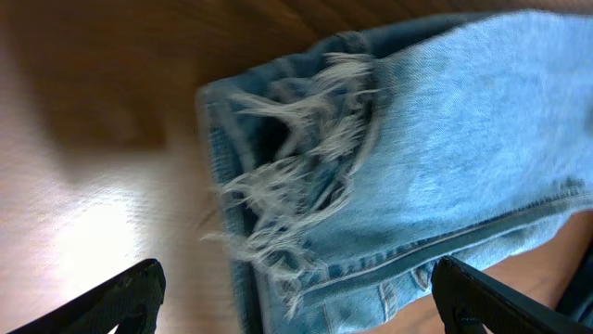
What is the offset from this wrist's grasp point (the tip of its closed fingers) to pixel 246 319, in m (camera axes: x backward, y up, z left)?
(-0.088, -0.059, 0.031)

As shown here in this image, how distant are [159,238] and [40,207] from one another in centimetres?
5.3

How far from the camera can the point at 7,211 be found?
0.125 m

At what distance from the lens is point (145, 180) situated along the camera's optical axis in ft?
0.481

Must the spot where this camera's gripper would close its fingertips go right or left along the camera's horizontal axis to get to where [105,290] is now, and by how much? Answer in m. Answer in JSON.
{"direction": "left", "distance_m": 0.044}

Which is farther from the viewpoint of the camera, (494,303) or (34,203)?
(34,203)

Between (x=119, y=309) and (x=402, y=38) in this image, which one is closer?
(x=119, y=309)

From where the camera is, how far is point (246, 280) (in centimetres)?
17.6

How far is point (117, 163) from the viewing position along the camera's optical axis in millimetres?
139

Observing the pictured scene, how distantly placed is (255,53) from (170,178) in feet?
0.252

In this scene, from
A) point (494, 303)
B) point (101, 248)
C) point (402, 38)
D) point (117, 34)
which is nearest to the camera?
point (494, 303)

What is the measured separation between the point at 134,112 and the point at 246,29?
66mm

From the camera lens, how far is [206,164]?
0.521 feet

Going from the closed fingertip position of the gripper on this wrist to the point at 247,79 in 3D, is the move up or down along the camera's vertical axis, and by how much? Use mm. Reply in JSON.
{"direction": "up", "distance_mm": 77}

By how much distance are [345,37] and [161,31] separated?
9.4cm

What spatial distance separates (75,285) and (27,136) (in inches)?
2.90

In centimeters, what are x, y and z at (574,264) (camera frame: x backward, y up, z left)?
(-48.5, -15.9, -45.0)

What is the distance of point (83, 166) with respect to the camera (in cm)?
13.3

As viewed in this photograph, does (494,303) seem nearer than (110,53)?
Yes

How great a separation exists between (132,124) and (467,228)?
255mm

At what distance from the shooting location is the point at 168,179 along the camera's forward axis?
0.498 feet

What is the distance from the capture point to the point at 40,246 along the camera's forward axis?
0.438ft

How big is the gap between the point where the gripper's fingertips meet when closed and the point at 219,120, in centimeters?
8.7

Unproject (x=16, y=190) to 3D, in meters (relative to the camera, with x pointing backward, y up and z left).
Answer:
(-0.124, -0.010, 0.117)

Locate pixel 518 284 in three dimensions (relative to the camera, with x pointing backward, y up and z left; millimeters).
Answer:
(-400, -158, -296)

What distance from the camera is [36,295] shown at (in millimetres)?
138

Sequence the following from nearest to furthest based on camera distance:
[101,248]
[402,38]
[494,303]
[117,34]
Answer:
[494,303]
[117,34]
[101,248]
[402,38]
